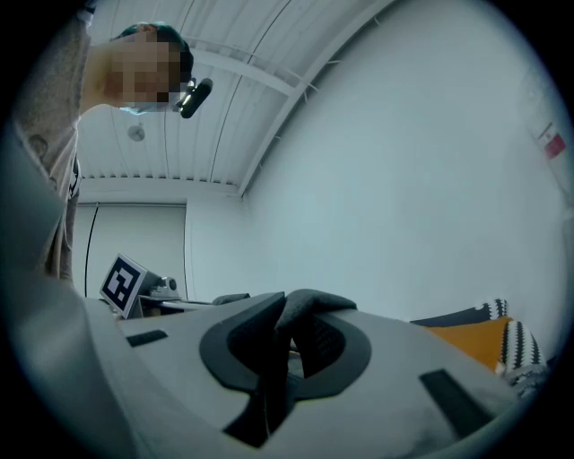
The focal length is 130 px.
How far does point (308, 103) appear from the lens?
1.191 meters

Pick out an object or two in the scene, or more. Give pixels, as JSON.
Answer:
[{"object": "dark strap", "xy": [300, 309]}]

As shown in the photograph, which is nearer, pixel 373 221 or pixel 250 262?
pixel 373 221

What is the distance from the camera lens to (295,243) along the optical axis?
1310mm

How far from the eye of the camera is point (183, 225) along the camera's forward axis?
1865 millimetres

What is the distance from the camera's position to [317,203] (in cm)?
111.2

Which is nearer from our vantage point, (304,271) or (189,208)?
(304,271)

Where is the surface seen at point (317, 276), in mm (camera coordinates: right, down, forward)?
(244, 408, 1085)

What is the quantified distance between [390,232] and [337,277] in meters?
0.484

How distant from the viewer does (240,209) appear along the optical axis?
7.702 ft

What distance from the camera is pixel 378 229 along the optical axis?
0.723 m

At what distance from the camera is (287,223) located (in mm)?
1421

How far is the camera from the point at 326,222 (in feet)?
3.401

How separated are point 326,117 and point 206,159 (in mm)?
1733

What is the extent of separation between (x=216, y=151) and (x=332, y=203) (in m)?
1.787

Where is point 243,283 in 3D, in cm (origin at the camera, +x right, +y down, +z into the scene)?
(-65.9, 83.1, 187.5)

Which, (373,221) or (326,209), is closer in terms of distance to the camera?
(373,221)

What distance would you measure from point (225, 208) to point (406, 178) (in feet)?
7.807
